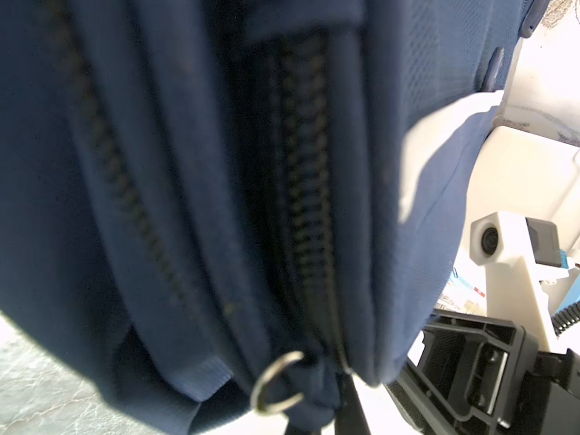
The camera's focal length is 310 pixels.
**I want the depth gap: how far behind pixel (517, 248) is pixel (579, 33)? Answer in centimeters.**
approximately 16.2 centimeters

**How much distance separates the camera from pixel (43, 363)? Answer in centimeters.**
approximately 14.3 centimeters

**Find the depth of pixel (405, 401). Answer in centimeters.**
approximately 15.5 centimeters

